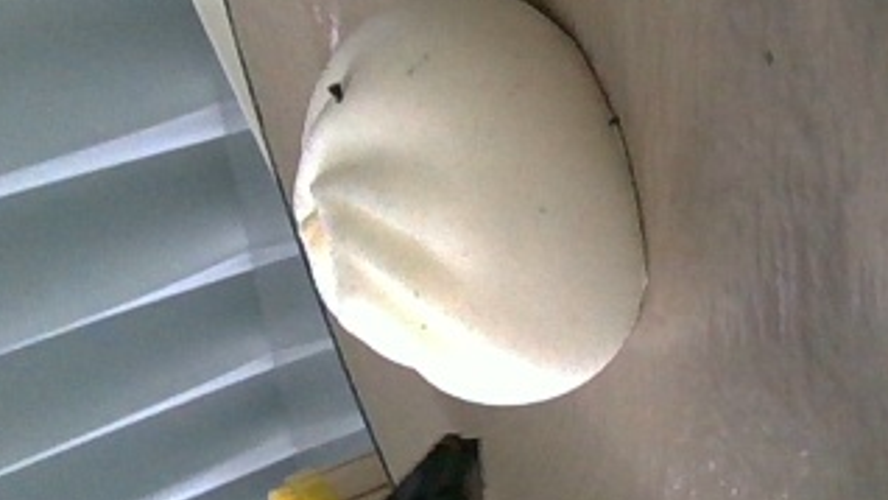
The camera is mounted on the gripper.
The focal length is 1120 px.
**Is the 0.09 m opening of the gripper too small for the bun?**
no

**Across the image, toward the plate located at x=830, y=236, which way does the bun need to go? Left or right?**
right

